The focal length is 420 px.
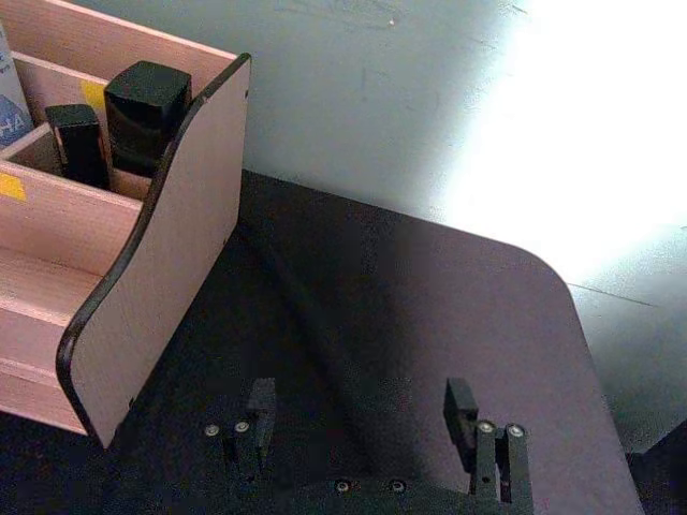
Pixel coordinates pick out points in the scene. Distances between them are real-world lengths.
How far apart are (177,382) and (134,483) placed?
55mm

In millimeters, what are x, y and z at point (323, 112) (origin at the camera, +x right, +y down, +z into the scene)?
(-15, -128, 371)

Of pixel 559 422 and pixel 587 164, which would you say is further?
pixel 587 164

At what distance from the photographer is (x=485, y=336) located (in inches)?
12.84

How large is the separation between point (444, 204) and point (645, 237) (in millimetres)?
208

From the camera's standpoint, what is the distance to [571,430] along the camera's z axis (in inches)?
11.32

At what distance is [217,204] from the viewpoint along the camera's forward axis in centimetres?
27.8

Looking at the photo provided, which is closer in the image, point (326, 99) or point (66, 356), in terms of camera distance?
point (66, 356)

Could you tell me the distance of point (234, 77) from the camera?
23.6cm

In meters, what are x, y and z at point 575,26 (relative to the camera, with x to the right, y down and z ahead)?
(0.169, -0.167, 0.301)

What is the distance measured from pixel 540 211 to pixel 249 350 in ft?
1.03

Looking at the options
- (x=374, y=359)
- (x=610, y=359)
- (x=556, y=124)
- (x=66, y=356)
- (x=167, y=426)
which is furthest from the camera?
(x=610, y=359)

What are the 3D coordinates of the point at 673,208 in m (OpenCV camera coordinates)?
(0.318, -0.047, 0.400)

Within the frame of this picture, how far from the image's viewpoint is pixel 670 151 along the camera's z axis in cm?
36.0

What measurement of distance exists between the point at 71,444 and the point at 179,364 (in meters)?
0.07

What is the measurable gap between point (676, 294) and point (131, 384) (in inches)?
21.77

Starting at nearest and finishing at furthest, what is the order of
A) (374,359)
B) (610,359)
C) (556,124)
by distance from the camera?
(374,359) < (556,124) < (610,359)

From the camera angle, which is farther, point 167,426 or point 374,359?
point 374,359

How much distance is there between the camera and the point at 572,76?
1.068 ft

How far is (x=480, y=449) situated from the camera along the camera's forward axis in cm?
13.0

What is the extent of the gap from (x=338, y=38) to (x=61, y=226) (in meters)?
0.24

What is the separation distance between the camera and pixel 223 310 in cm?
28.8

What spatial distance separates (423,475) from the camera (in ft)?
0.81
